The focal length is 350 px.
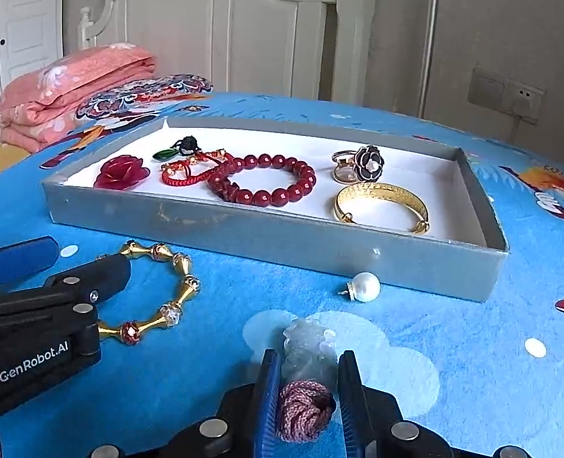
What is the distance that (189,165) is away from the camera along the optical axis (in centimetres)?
29.8

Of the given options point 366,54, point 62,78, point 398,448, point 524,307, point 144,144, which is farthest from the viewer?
point 62,78

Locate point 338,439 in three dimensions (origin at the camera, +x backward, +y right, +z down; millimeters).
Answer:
(-103, 18, 70)

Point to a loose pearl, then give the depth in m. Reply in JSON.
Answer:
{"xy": [367, 287], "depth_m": 0.157}

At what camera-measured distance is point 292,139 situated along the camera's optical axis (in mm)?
321

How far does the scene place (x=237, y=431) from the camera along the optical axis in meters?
0.071

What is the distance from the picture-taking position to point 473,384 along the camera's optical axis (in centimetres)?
11.9

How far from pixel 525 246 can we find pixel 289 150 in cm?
21.4

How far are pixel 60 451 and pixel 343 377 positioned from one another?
107 millimetres

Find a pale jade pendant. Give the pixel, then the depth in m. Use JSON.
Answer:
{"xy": [308, 341], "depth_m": 0.125}

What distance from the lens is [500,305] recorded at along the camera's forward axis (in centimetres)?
15.9

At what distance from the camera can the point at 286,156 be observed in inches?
12.26

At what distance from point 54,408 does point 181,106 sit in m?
0.491

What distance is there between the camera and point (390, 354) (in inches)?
5.31

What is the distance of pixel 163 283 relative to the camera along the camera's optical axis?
0.173 meters

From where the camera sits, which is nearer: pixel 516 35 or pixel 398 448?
pixel 398 448

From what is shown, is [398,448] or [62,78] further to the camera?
[62,78]

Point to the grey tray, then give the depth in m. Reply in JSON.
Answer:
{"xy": [249, 236], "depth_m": 0.180}

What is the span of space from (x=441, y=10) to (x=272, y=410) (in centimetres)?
90.1

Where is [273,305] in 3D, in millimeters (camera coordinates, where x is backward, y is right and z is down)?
(-160, -4, 35)

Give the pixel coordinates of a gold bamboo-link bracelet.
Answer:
[185,282]
